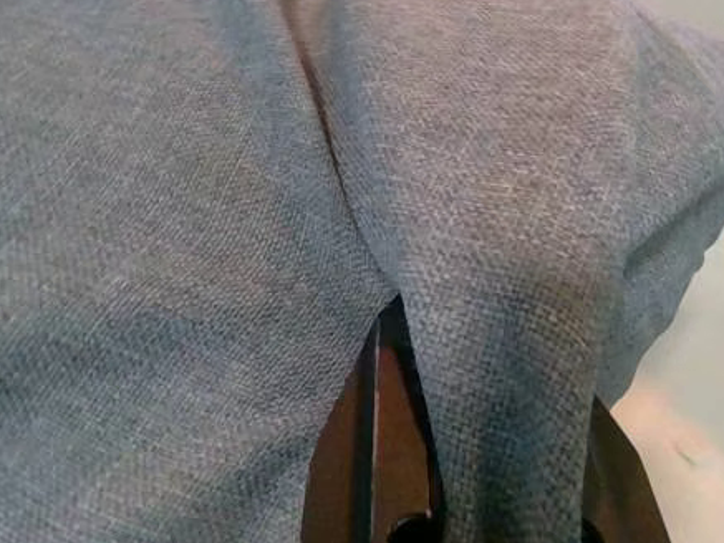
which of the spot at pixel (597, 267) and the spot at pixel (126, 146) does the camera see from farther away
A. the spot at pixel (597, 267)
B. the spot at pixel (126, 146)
B
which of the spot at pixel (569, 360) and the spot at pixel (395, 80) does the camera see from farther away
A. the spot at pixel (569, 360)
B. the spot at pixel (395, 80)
B
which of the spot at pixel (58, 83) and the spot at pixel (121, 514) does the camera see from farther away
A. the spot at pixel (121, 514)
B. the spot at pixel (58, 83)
B
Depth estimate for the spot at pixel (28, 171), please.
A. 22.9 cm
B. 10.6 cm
B
